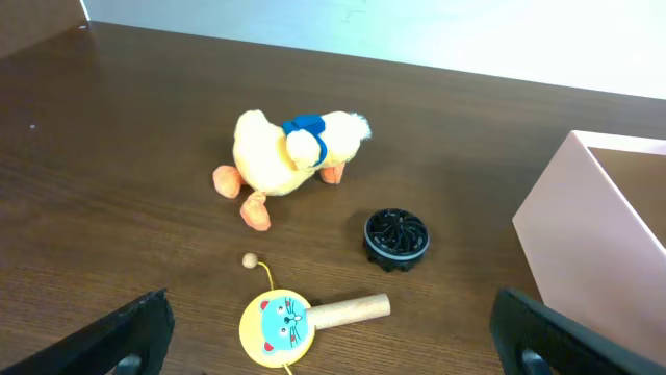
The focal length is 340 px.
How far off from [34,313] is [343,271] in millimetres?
214

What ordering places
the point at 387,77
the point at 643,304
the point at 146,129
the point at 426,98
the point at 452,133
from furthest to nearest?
the point at 387,77, the point at 426,98, the point at 452,133, the point at 146,129, the point at 643,304

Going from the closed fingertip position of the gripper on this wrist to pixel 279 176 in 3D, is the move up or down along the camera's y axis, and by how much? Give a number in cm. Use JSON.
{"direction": "up", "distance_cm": 4.3}

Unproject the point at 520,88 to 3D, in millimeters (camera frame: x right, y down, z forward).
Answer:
(301, -162, 541)

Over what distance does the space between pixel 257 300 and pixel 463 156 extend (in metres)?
0.283

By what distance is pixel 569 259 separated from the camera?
9.44 inches

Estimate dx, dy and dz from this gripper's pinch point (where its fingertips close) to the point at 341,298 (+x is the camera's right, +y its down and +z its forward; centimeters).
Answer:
(0.6, 4.8, 15.5)

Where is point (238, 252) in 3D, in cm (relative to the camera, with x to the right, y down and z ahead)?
(-7.7, 5.2, 27.2)

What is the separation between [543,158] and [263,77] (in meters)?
0.391

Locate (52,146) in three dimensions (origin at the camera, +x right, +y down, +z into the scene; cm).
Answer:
(-29.7, -4.4, 35.2)

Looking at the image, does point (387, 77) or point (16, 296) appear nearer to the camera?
point (16, 296)

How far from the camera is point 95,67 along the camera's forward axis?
0.487 m

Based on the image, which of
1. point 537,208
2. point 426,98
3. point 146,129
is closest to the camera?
point 537,208

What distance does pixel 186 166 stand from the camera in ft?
1.130

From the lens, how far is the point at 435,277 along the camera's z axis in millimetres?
269

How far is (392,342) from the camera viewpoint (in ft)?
0.751

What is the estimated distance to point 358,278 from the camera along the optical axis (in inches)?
10.38

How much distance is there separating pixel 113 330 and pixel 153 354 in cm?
1.9

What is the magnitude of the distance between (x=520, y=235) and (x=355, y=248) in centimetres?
15.3

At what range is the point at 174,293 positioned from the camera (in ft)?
0.796

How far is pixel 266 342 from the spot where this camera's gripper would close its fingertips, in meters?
0.140

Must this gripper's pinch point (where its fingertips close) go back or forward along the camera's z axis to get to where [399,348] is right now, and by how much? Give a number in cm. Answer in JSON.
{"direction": "forward", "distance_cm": 13.1}

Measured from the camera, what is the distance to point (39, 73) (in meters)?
0.462

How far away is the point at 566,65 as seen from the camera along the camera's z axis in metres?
0.540

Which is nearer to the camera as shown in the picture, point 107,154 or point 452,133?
point 107,154

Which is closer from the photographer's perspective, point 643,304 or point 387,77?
point 643,304

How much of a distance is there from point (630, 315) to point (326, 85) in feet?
1.372
